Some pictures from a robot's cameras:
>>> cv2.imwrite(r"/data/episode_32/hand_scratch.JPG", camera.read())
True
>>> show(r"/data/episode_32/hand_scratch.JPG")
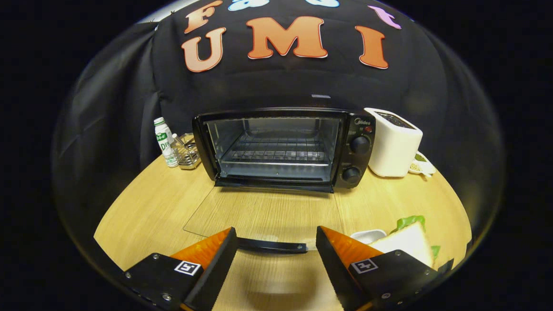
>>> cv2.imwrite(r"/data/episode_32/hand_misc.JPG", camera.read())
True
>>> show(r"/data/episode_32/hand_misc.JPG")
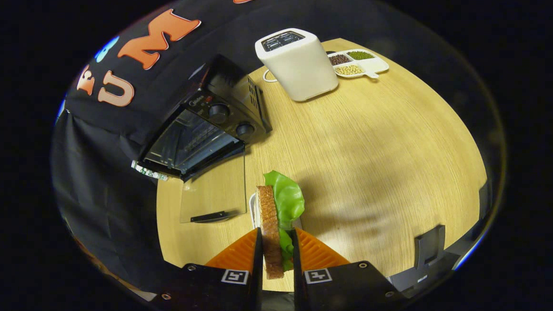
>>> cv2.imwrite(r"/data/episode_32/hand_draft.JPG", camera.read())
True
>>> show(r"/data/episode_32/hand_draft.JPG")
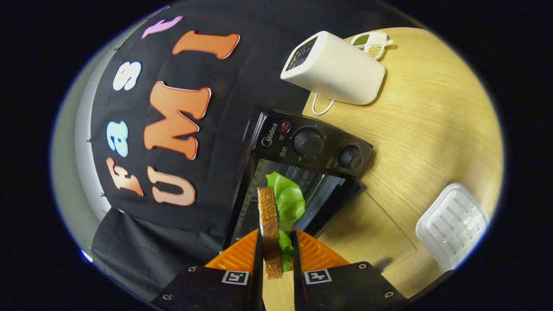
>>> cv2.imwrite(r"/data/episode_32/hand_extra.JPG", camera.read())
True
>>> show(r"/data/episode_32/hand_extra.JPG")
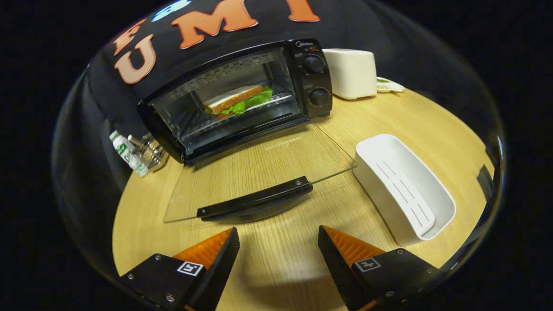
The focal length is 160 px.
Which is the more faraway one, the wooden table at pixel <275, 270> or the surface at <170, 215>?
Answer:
surface at <170, 215>
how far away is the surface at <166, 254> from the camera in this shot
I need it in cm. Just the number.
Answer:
15.4
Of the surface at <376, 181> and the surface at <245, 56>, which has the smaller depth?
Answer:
surface at <376, 181>
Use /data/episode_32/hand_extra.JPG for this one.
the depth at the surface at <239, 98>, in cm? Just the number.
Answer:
26.0
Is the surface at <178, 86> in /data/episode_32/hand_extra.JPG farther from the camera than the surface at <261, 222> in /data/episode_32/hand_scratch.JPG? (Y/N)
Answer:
N
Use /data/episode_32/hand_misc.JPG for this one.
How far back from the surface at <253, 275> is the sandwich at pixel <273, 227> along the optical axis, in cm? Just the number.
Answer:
5.8
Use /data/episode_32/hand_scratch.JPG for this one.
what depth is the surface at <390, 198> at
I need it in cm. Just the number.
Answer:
28.2
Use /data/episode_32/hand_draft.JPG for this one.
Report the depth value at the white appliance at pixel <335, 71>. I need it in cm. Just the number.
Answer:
20.6
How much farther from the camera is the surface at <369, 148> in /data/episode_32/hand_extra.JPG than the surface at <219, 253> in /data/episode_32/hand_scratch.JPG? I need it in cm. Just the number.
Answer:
7.6
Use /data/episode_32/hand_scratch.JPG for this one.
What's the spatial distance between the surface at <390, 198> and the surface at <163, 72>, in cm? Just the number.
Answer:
123.3
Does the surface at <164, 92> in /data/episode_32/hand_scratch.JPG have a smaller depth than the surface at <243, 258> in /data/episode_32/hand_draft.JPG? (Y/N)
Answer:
N
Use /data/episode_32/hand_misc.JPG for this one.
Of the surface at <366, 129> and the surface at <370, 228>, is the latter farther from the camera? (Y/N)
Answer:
N
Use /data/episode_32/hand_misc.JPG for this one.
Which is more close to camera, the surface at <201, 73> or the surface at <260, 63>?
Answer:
surface at <201, 73>
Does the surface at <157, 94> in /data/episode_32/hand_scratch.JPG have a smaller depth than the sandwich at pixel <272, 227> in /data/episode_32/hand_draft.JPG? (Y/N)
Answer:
N
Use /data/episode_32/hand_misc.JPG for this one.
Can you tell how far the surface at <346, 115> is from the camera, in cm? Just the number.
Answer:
28.4
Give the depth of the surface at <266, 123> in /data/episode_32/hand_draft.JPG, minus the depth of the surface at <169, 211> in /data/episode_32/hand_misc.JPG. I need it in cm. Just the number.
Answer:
-34.6
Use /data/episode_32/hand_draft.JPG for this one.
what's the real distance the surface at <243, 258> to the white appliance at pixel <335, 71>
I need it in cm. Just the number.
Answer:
29.4
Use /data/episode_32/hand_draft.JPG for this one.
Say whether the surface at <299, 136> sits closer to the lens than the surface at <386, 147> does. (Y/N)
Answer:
Y
